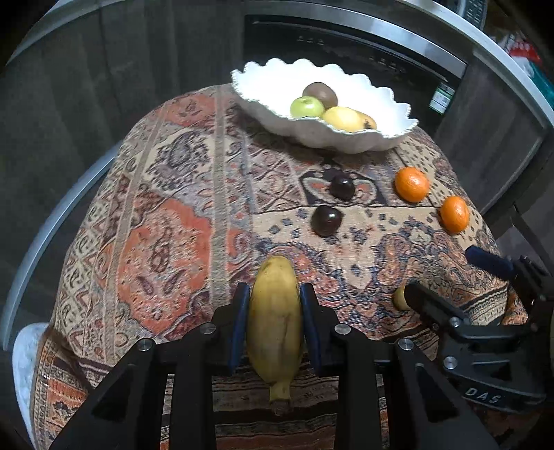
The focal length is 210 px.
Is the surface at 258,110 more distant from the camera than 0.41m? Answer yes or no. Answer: no
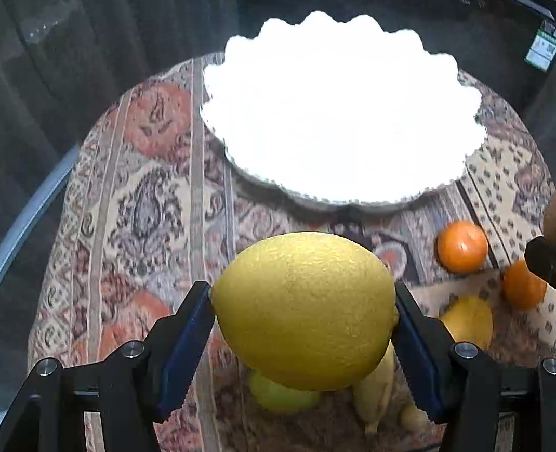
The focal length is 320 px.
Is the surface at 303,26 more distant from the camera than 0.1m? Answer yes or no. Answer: yes
